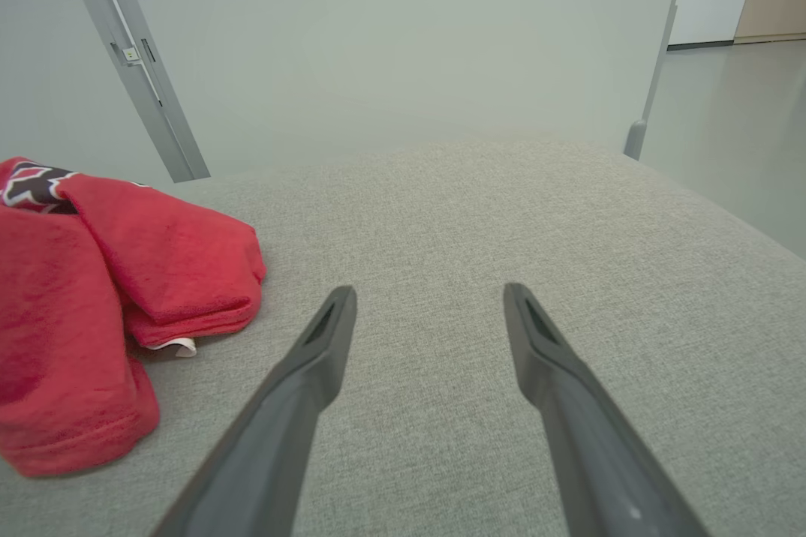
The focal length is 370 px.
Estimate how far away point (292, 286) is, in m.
0.254
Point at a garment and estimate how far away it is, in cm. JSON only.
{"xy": [34, 298], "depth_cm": 16.1}
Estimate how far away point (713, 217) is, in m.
0.305
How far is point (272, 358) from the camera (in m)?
0.211
